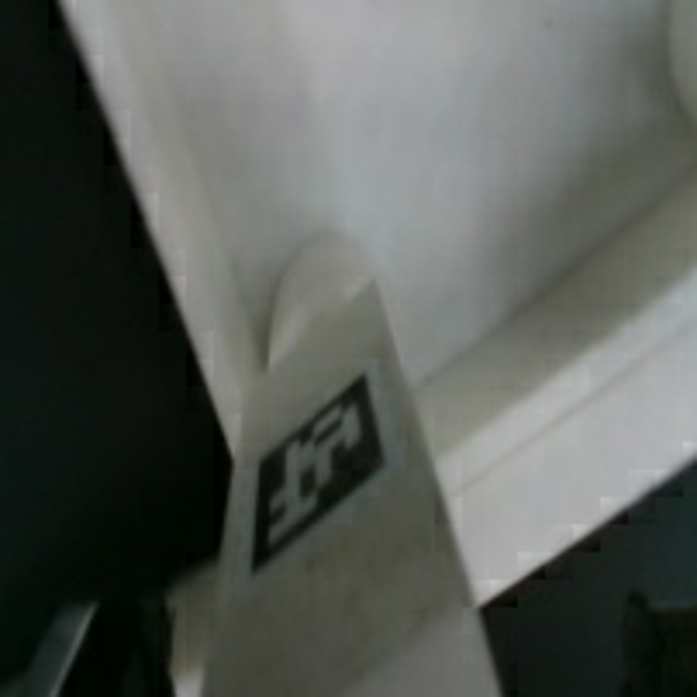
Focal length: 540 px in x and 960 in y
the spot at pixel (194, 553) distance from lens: 0.165 m
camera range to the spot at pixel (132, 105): 0.112 m
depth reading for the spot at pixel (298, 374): 0.109 m
